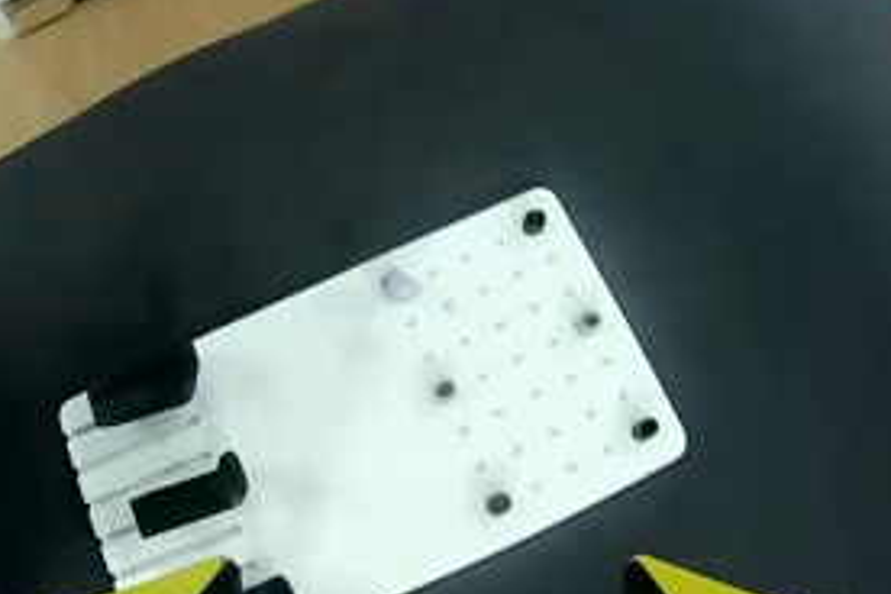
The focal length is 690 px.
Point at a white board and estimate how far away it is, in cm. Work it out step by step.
Location: (424, 411)
Endpoints: (301, 291), (433, 579)
Span in pixels = sqrt((433 - 301)**2 + (579 - 291)**2) = 317 px
Real span ~ 15.8 cm
Distance from the camera = focal length * real span / span in pixels = 690 * 15.8 / 317 = 34.4 cm
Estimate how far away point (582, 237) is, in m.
0.36
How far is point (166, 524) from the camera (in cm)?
29.1
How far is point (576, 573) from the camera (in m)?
0.31
